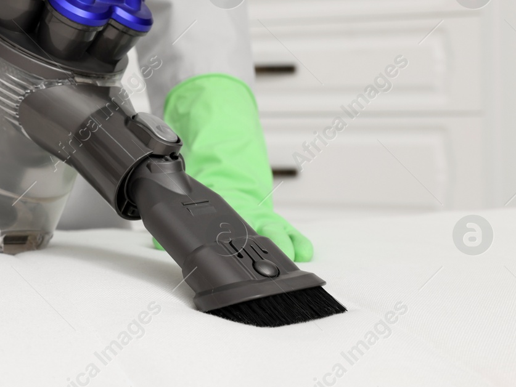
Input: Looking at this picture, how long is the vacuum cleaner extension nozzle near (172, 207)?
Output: 251 millimeters.
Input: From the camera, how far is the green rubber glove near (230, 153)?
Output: 970 millimeters.
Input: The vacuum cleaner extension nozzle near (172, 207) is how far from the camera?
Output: 744 millimeters.
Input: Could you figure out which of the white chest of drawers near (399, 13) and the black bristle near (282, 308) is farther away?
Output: The white chest of drawers.
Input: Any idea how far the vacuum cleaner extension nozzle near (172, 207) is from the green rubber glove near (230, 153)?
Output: 238 millimeters.
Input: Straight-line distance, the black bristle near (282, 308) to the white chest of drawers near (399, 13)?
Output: 1355 millimeters.
